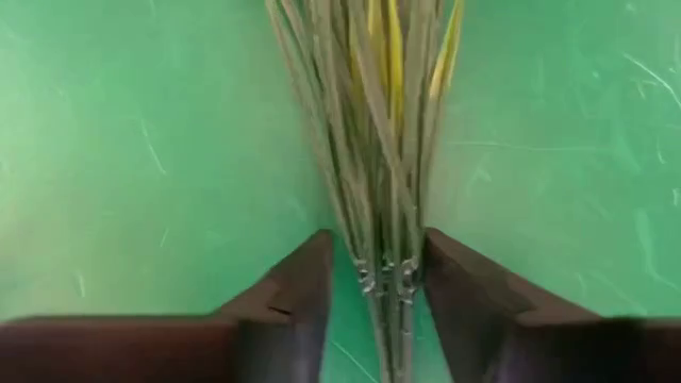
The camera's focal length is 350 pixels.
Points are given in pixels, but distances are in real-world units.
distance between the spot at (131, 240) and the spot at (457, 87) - 11 cm
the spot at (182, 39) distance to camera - 11 cm
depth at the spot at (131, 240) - 10 cm
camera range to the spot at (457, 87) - 11 cm
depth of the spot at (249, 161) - 10 cm
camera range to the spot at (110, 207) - 10 cm
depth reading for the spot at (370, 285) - 10 cm
